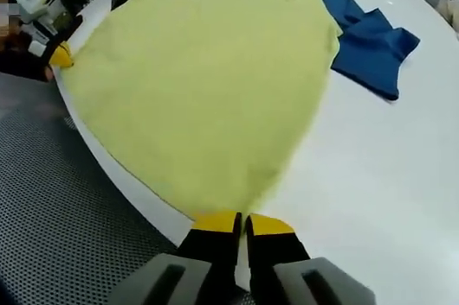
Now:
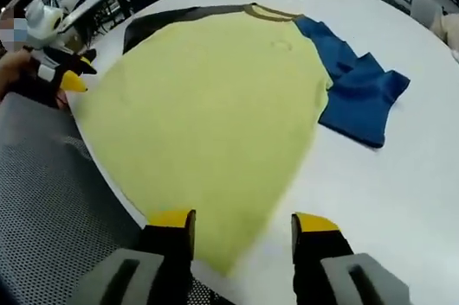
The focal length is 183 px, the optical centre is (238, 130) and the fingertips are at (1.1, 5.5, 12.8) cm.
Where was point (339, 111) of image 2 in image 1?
[351, 59]
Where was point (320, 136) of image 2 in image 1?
[334, 82]
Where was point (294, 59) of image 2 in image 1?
[298, 9]
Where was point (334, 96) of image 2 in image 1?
[345, 43]
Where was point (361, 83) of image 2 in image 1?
[371, 35]
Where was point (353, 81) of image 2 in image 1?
[363, 32]
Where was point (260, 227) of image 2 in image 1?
[271, 183]
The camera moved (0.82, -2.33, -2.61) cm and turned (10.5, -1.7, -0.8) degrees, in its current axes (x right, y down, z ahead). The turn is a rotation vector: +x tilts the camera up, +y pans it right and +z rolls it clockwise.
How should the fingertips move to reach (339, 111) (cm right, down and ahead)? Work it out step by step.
Same point in image 1: (351, 59)
Lens distortion: too large to triangulate
Estimated depth ≈ 19.7 cm
Right of the camera ≈ 12.1 cm
Down from the camera ≈ -2.2 cm
Offset = (right, down, depth) − fingertips = (12.1, -2.2, 19.7) − (1.1, 5.5, 12.8) = (11.0, -7.7, 6.9) cm
Is that point where the fingertips would close? no
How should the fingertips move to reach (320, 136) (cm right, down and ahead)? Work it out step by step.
Same point in image 1: (334, 82)
Lens distortion: too large to triangulate
Estimated depth ≈ 18.5 cm
Right of the camera ≈ 8.9 cm
Down from the camera ≈ 0.7 cm
Offset = (right, down, depth) − fingertips = (8.9, 0.7, 18.5) − (1.1, 5.5, 12.8) = (7.8, -4.8, 5.7) cm
Is that point where the fingertips would close? no
